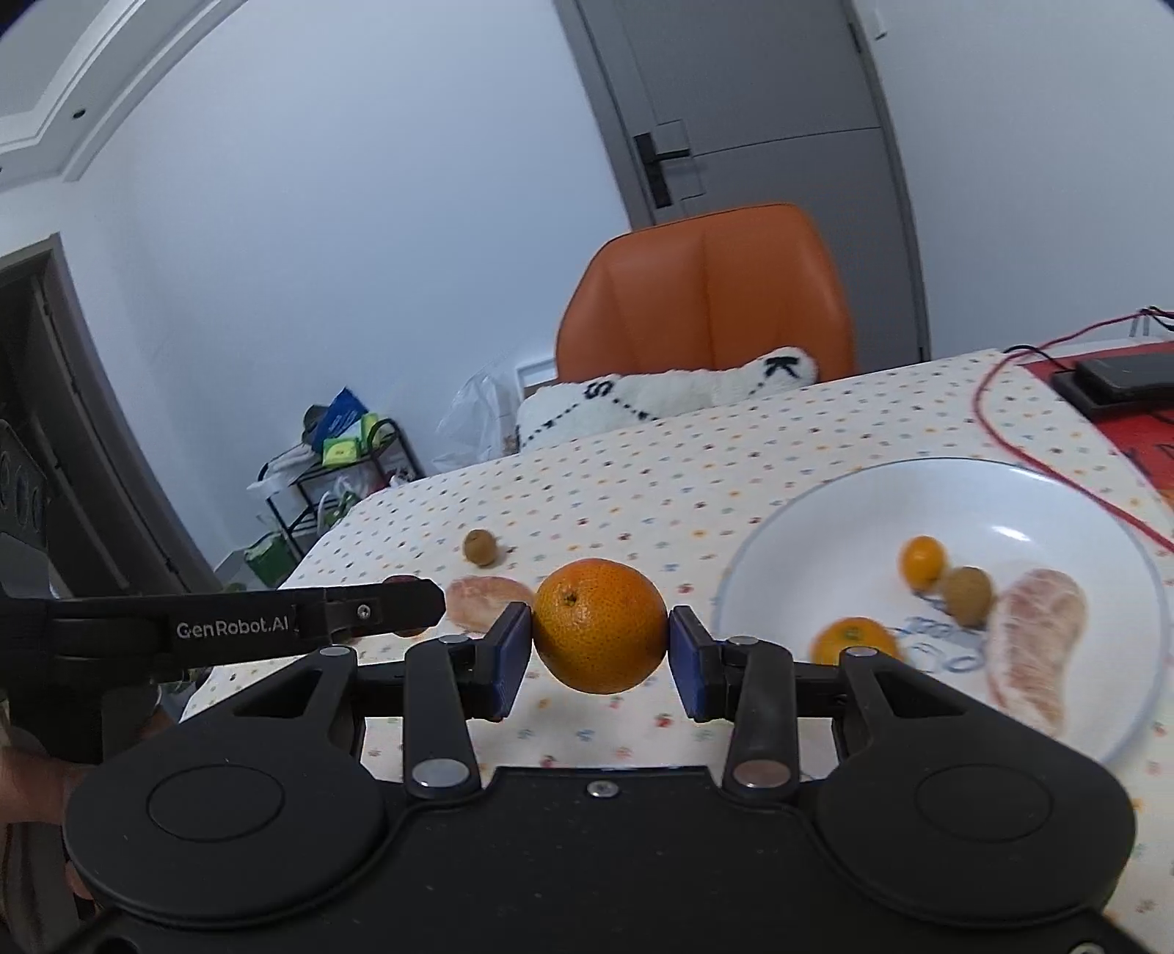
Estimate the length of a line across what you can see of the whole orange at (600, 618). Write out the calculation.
Physical size ≈ 3.5 cm
Edges: (600, 558), (600, 693)
Size in pixels = 693 - 558 = 135 px
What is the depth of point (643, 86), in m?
1.279
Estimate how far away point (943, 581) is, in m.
0.214
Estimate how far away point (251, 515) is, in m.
2.215
